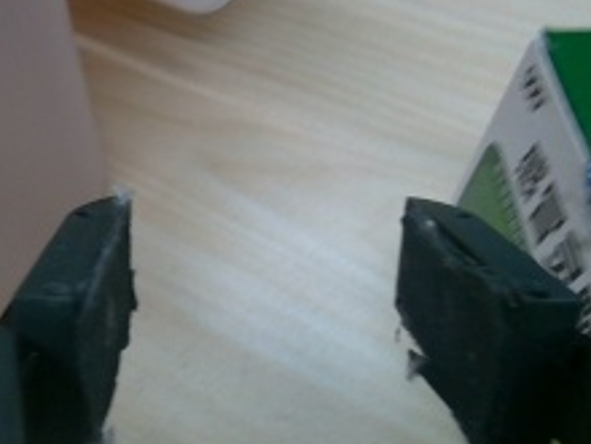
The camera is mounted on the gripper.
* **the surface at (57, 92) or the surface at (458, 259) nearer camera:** The surface at (458, 259).
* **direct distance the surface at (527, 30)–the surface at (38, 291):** 25 centimeters.
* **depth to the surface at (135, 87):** 22 centimeters.
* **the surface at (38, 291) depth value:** 7 centimeters.
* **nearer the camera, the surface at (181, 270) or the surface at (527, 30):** The surface at (181, 270).
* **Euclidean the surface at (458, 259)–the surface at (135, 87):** 17 centimeters.
